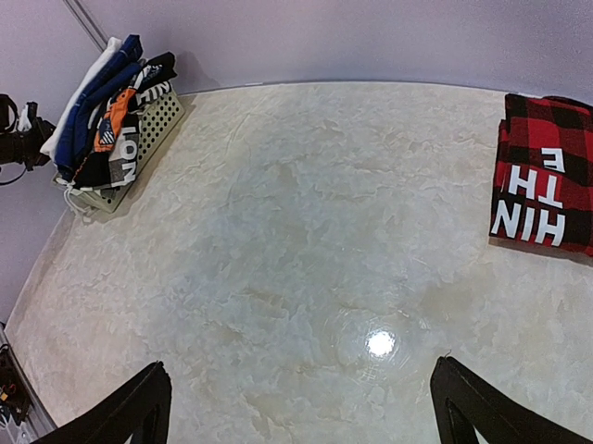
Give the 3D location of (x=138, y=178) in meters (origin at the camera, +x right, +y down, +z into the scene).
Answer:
(-0.307, -0.082, 0.552)

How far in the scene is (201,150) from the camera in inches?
20.57

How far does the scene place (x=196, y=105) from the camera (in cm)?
62.6

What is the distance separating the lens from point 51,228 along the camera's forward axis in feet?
1.983

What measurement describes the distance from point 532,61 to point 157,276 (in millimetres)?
617

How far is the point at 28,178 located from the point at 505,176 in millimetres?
884

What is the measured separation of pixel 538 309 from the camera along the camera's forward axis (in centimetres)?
22.8

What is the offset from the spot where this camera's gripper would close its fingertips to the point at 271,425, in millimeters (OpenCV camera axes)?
(-26, 141, 162)

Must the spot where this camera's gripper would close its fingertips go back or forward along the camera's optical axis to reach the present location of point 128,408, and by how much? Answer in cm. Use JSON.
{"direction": "back", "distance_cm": 2.8}

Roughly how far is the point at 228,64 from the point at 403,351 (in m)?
0.603

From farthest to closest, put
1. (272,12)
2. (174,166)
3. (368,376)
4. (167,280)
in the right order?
1. (174,166)
2. (272,12)
3. (167,280)
4. (368,376)

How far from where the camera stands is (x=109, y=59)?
44.5 centimetres

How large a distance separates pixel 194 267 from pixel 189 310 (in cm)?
5.8

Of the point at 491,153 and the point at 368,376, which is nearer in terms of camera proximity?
the point at 368,376

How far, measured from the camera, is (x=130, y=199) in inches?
20.64

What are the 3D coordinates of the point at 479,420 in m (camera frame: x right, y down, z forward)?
(0.048, 0.053, 0.062)

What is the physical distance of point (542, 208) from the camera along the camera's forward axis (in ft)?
0.793

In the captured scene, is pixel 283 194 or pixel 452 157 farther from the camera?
pixel 283 194

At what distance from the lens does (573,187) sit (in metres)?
0.238

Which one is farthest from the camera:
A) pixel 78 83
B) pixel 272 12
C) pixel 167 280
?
pixel 78 83

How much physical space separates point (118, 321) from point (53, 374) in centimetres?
18.6

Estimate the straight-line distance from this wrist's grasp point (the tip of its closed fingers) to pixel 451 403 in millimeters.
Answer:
49

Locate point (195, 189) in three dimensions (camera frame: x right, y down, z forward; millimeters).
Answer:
(-158, -49, 470)

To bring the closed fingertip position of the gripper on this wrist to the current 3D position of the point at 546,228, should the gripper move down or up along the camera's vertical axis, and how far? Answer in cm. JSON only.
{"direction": "up", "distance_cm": 4.5}

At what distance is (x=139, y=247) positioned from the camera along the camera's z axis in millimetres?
447

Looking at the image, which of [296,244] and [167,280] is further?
[167,280]

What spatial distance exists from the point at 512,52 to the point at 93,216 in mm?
787
